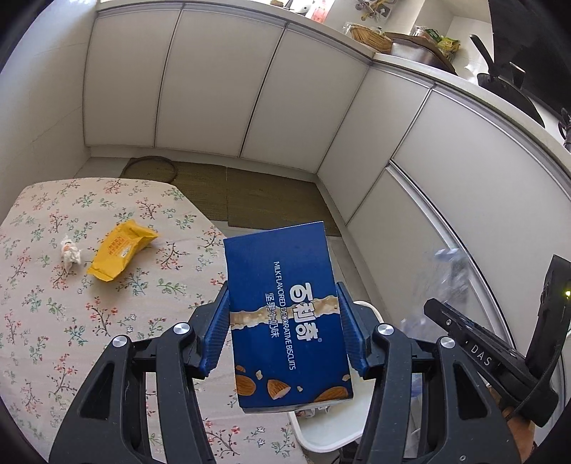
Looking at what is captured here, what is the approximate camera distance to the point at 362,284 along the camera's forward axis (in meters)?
0.80

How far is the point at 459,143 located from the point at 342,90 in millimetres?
586

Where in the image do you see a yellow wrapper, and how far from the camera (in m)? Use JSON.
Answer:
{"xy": [121, 250], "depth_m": 0.267}

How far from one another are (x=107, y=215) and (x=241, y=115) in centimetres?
69.7

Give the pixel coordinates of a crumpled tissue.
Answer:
[70,252]

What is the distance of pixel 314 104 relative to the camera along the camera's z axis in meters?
0.83

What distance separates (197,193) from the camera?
0.82 meters

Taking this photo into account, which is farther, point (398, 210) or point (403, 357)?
point (398, 210)

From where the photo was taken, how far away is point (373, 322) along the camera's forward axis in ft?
0.27

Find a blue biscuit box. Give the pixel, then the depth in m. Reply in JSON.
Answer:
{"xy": [286, 314], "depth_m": 0.099}

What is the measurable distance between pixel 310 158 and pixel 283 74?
445 millimetres

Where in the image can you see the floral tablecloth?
[54,339]

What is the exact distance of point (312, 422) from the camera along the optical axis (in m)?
0.36

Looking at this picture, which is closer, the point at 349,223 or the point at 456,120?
the point at 456,120

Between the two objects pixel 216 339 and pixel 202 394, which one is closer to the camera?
pixel 216 339

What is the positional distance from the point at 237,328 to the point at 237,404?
0.19 m

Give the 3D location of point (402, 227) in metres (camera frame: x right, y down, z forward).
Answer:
(0.353, -0.019, 0.596)

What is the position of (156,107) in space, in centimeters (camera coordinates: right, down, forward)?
(-52.0, -51.0, 67.1)

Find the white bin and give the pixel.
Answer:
(332, 435)

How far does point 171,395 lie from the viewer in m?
0.04

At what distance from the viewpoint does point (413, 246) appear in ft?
1.81

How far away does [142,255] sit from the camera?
0.959 feet
